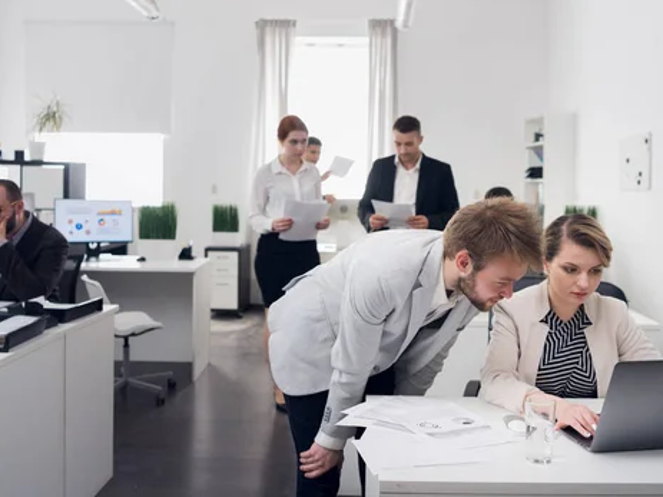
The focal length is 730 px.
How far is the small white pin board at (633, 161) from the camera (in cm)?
480.5
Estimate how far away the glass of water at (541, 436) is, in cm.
163.0
